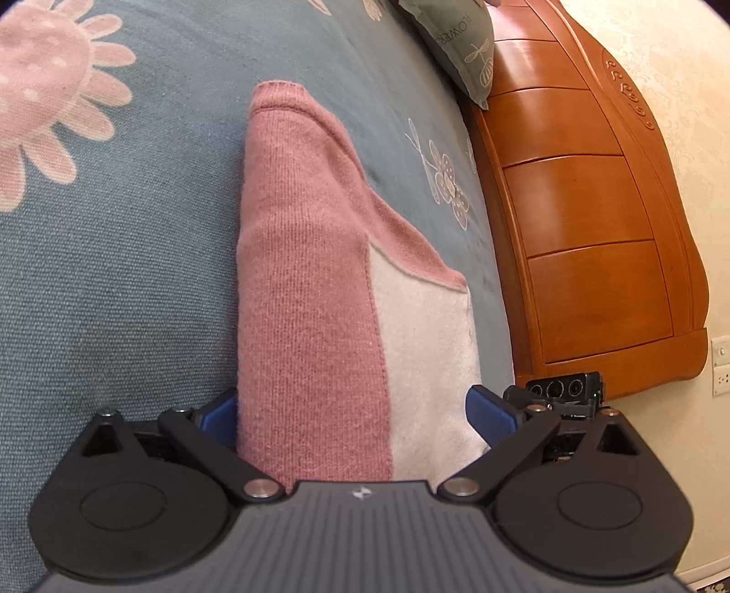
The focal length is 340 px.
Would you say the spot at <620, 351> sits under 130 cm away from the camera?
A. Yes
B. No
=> A. Yes
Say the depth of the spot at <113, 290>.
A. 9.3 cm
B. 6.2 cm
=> A. 9.3 cm
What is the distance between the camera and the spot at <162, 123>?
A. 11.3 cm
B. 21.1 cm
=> A. 11.3 cm
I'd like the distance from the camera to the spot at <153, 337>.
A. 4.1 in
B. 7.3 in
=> A. 4.1 in
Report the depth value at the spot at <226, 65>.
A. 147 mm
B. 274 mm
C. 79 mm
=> A. 147 mm
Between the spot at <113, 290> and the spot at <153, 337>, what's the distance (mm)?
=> 23 mm
